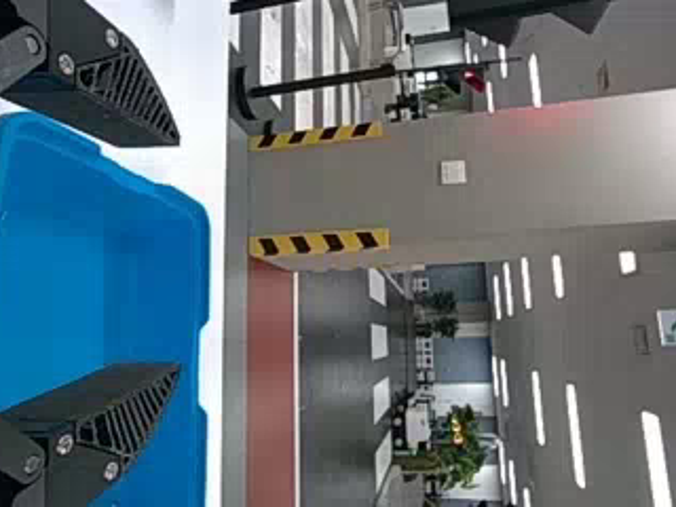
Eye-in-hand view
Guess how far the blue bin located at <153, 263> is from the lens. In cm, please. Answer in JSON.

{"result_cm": 45.9}

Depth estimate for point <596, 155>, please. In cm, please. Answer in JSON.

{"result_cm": 227.7}

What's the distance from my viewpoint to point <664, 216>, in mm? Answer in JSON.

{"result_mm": 2145}

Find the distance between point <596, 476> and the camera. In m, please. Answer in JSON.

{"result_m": 5.204}

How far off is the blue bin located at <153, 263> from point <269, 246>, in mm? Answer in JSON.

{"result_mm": 2170}

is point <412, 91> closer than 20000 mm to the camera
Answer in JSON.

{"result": true}

